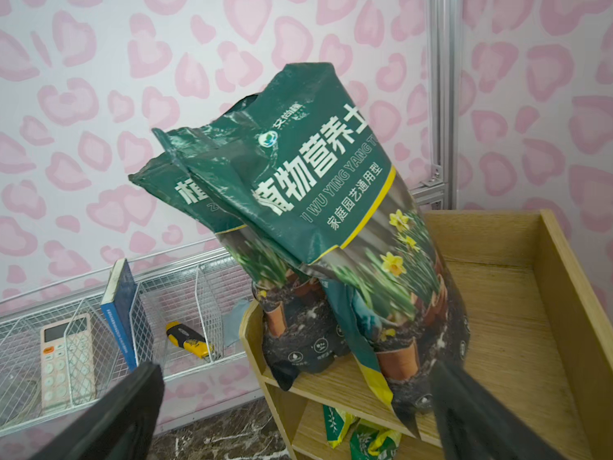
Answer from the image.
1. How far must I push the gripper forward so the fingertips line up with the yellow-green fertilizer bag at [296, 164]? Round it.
Looks like 18 centimetres.
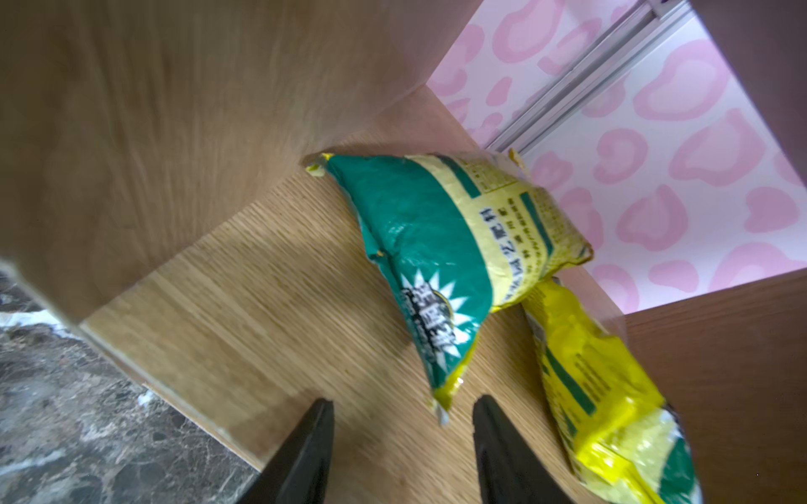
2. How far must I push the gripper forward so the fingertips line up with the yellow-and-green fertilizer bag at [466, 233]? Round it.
Looks like 4 centimetres.
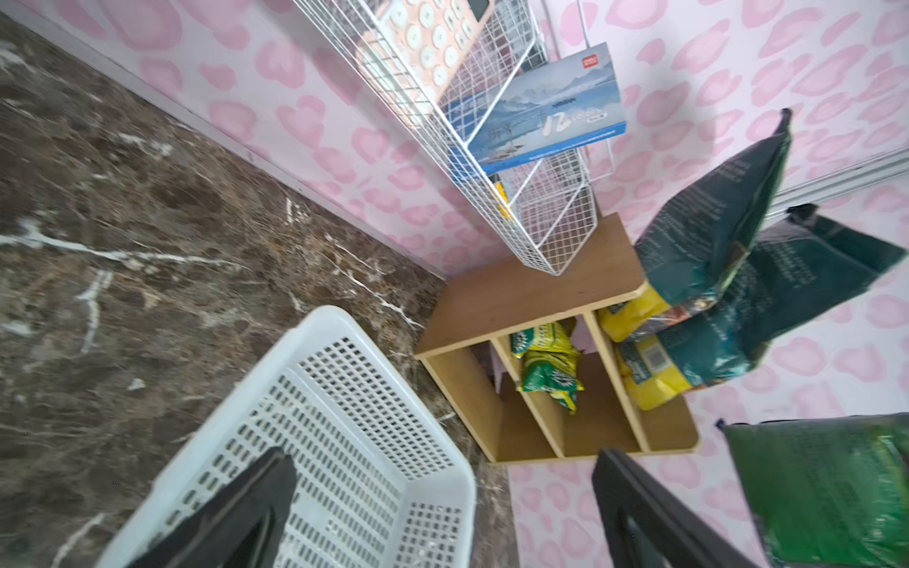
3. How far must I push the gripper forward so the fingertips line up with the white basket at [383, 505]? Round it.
Looks like 20 centimetres.
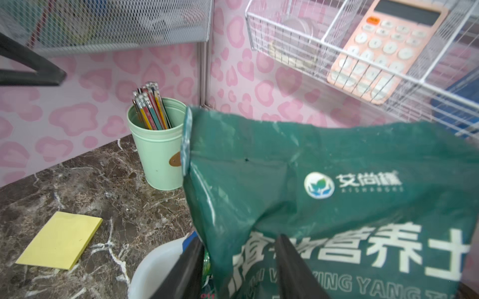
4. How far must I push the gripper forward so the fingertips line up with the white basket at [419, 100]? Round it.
Looks like 15 centimetres.
